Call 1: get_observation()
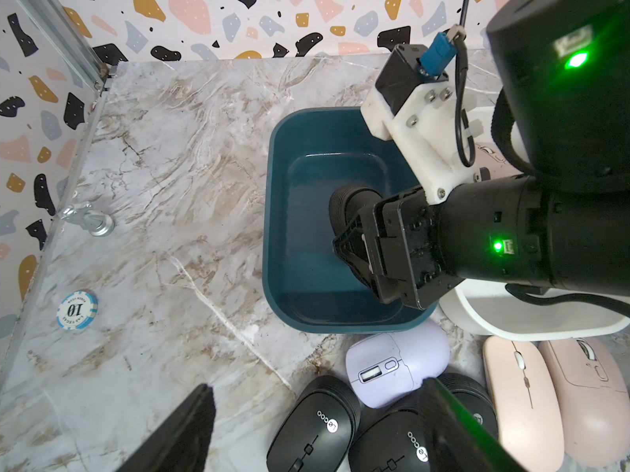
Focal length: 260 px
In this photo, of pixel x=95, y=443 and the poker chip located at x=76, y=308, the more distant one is the poker chip located at x=76, y=308.
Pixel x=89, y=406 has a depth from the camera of 25.8 cm.
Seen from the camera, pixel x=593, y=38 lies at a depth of 7.5 cm.
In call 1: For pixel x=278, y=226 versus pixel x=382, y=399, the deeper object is pixel x=278, y=226.
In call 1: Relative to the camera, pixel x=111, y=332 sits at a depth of 28.6 cm.
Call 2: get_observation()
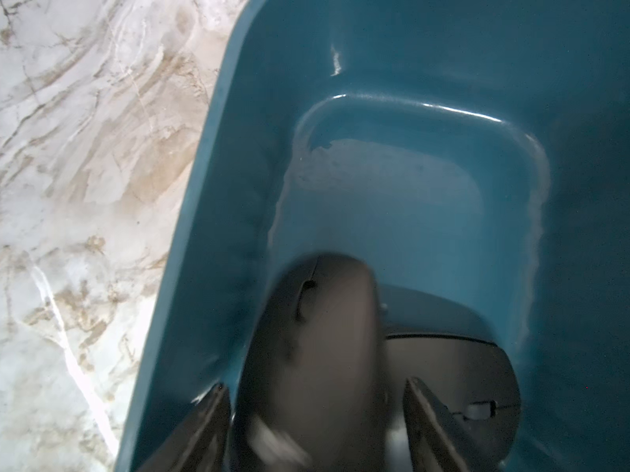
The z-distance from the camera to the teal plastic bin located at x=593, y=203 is 11.2 cm.
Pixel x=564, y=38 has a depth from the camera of 10.1 cm.
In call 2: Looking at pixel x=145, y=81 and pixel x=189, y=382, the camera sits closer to pixel x=189, y=382.
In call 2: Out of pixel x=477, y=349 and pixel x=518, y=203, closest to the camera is pixel x=477, y=349.
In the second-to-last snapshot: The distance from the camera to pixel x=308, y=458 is 21.9 cm.
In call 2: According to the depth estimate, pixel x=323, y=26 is 11.6 cm from the camera.
